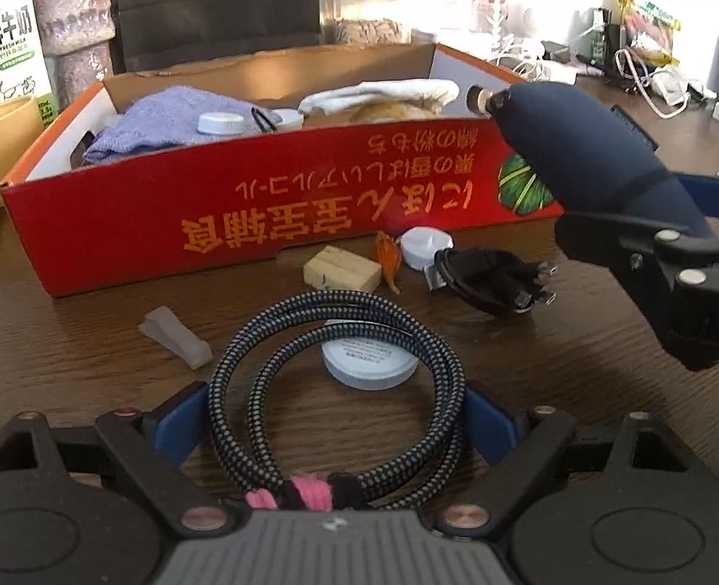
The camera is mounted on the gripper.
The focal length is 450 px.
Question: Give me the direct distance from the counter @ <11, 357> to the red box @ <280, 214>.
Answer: Approximately 15.7 cm.

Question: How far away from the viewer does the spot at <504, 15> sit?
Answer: Approximately 59.7 cm.

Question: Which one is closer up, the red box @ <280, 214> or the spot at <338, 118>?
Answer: The red box @ <280, 214>.

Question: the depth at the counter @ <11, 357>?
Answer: Approximately 17.1 cm.

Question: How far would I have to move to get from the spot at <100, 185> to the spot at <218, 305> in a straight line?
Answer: Approximately 7.9 cm.

